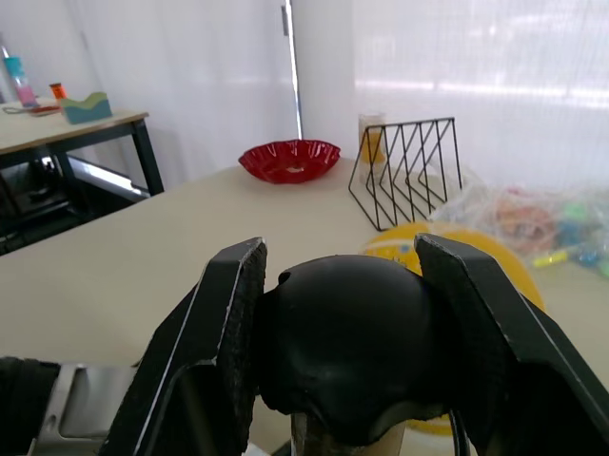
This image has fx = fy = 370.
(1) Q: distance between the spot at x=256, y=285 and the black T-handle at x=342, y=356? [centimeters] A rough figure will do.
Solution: My estimate is 3 centimeters.
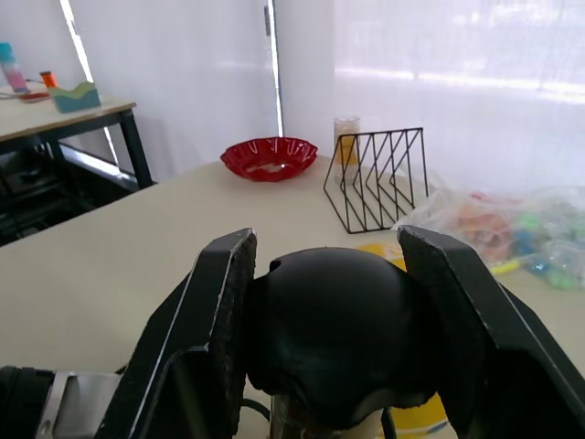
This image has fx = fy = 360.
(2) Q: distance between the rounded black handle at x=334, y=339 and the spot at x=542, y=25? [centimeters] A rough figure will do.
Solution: My estimate is 77 centimeters.
